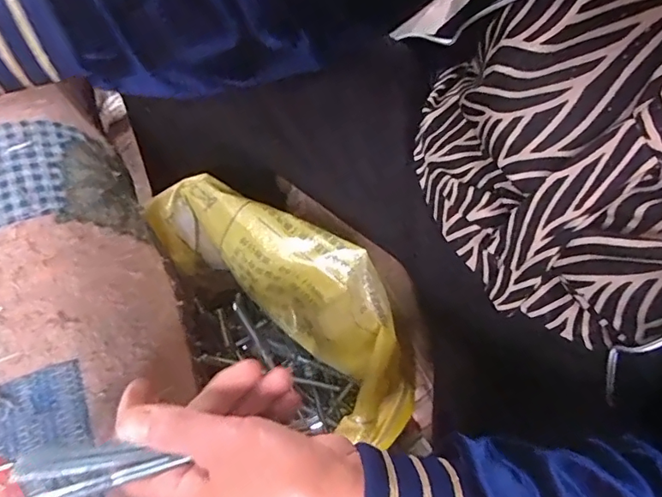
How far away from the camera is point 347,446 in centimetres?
25.7

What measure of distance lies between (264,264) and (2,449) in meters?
0.229

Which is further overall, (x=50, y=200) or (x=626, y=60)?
(x=50, y=200)

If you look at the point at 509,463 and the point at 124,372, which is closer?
the point at 509,463

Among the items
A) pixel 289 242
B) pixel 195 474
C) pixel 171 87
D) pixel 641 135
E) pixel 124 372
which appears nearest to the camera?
pixel 641 135

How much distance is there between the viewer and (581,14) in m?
0.206

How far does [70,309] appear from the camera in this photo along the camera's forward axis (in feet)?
1.069

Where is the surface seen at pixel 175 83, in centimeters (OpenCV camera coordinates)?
(-10.4, -11.1, 35.6)

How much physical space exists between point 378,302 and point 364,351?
46 millimetres

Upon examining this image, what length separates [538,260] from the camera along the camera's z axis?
282mm

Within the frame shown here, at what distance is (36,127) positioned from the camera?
0.387 meters

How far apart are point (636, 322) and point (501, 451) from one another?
9.4cm

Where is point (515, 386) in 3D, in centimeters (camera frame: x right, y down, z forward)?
(14.1, 10.6, 38.2)

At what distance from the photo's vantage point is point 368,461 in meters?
0.248

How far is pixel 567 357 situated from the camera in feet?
1.131

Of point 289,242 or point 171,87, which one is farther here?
point 289,242

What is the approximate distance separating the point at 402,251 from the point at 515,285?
193 mm

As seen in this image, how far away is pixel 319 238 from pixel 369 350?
0.108 m

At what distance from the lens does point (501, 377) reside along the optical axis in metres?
0.395

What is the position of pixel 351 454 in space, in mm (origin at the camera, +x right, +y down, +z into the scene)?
(10, 101, 251)

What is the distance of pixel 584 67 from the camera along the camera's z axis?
223 mm

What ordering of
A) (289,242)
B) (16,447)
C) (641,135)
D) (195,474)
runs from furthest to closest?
1. (289,242)
2. (16,447)
3. (195,474)
4. (641,135)

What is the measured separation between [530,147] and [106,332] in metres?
0.274
